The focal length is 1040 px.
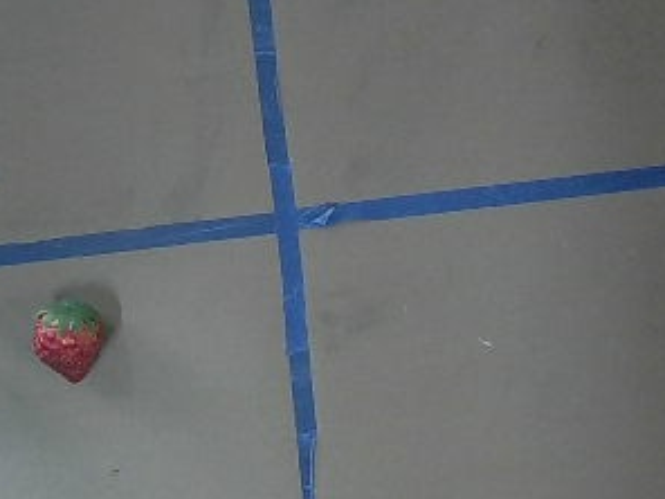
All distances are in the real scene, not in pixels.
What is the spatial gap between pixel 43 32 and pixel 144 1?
0.156 ft

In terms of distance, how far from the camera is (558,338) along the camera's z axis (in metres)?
0.502

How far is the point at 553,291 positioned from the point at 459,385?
0.204ft

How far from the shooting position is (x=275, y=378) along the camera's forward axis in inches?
19.22

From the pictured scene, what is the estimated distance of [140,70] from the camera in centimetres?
47.0

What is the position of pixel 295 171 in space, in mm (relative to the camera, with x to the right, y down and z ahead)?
(-17, -35, 482)

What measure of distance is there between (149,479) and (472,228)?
0.192 m

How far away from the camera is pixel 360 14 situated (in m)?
0.480

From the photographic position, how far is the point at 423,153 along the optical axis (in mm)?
488

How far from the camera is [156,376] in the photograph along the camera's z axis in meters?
0.482

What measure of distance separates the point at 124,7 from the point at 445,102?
0.152 m

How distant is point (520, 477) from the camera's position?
505mm

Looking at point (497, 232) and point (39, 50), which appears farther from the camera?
point (497, 232)

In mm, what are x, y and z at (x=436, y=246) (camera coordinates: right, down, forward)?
(48, -1, 493)

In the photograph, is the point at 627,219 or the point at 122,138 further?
the point at 627,219

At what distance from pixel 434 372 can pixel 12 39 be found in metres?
0.247

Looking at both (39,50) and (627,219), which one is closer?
(39,50)

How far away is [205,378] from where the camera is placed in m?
0.484

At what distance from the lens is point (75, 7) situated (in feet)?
1.525

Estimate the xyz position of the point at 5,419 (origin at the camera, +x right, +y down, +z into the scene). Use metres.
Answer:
(-0.153, 0.079, 0.474)

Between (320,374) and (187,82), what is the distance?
148 mm
